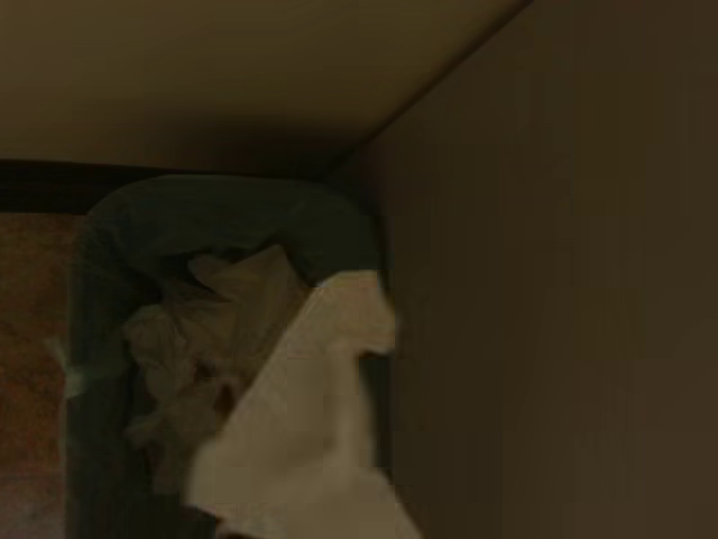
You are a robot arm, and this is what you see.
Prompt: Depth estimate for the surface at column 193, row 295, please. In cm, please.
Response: 91.7 cm

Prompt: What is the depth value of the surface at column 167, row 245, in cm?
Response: 77.8 cm

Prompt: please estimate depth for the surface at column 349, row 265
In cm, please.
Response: 75.2 cm

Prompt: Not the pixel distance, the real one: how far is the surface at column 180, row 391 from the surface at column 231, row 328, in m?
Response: 0.106 m

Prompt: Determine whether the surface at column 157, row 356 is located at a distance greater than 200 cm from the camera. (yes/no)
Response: no

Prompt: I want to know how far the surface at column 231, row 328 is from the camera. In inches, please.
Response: 35.3 in

